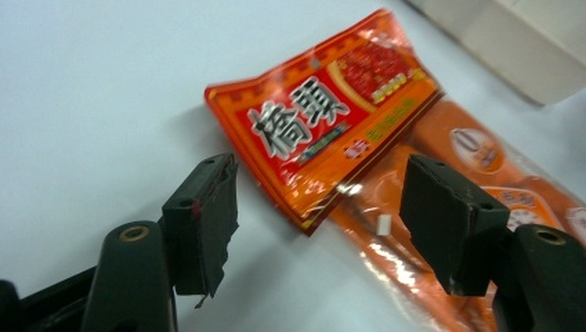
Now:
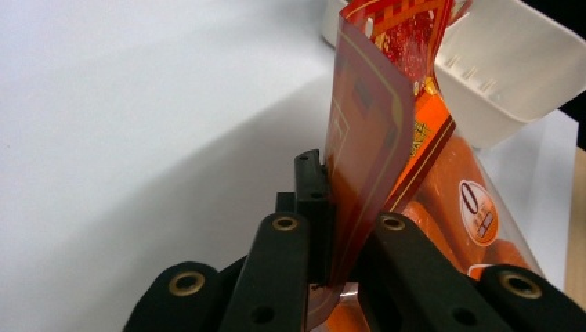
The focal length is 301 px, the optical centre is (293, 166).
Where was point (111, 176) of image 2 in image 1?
[204, 67]
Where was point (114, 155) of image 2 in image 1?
[206, 52]
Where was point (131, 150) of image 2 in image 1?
[221, 50]
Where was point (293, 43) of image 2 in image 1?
out of view
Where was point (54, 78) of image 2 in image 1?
out of view
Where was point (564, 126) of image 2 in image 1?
out of view
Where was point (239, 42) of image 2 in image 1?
out of view
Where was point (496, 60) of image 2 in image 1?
[570, 21]
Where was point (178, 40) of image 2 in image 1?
out of view
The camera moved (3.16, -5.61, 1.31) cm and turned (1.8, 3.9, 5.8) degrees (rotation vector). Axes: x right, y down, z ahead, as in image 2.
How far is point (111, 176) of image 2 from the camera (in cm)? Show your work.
In image 1: (204, 67)
Lens distortion: small
Corrected for the turn = (204, 67) rotated by (-1.8, -3.9, -5.8) degrees = (173, 86)
Shift in y = 86 − 176 = -90 px
Pixels from centre = 86 − 166 = -80 px
Depth = (focal length × move down − pixels from centre × move ahead) ÷ shift = (301 × (-5.61) − (-80) × 1.31) ÷ (-90) = (-1688.61 − (-104.8)) ÷ (-90) = -1583.81 ÷ (-90) = 17.6 cm
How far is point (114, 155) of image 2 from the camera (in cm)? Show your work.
In image 1: (206, 52)
Lens distortion: small
Corrected for the turn = (206, 52) rotated by (-1.8, -3.9, -5.8) degrees = (174, 71)
Shift in y = 71 − 155 = -84 px
Pixels from centre = 71 − 166 = -95 px
Depth = (focal length × move down − pixels from centre × move ahead) ÷ shift = (301 × (-5.61) − (-95) × 1.31) ÷ (-84) = (-1688.61 − (-124.45)) ÷ (-84) = -1564.16 ÷ (-84) = 18.6 cm
